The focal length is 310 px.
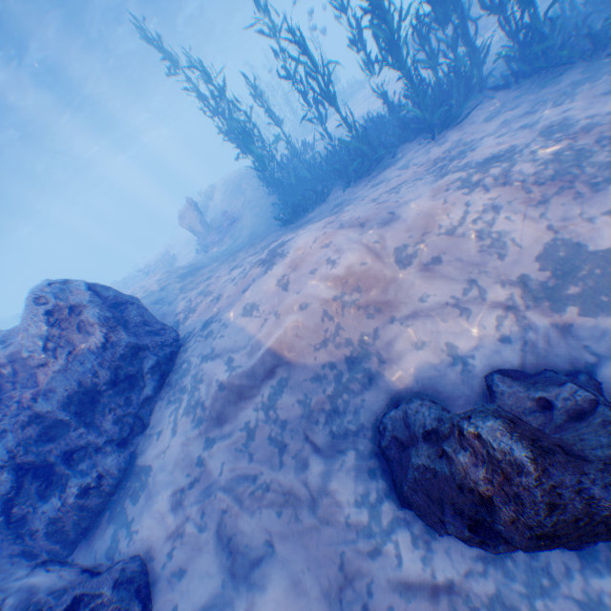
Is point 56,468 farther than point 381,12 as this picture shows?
No

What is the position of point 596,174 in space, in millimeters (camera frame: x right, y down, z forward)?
(4118, -1860, 4328)

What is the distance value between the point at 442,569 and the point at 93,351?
641 centimetres

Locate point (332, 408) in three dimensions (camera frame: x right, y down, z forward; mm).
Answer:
(395, 1489, 4434)

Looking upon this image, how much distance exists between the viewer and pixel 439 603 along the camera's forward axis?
3.14m

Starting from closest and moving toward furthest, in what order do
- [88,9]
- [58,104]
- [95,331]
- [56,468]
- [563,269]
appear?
[563,269] → [56,468] → [95,331] → [88,9] → [58,104]

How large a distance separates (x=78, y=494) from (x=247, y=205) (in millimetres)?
14325

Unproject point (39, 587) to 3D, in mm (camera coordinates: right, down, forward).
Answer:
(-3282, 3483, 3771)

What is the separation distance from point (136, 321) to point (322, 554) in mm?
5933

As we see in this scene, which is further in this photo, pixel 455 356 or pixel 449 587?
pixel 455 356

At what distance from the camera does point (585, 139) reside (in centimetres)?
480

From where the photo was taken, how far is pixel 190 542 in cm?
420

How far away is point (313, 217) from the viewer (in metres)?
9.92

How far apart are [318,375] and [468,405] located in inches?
80.6

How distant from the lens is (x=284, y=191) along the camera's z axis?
1209cm

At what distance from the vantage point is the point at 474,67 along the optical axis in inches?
323

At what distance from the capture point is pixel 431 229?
16.5ft

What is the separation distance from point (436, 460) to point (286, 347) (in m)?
2.90

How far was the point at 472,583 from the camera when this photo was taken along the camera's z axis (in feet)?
10.2

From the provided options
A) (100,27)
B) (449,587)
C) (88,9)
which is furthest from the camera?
(100,27)

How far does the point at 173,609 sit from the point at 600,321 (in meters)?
6.29

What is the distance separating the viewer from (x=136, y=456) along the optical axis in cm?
542

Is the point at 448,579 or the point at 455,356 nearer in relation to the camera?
the point at 448,579
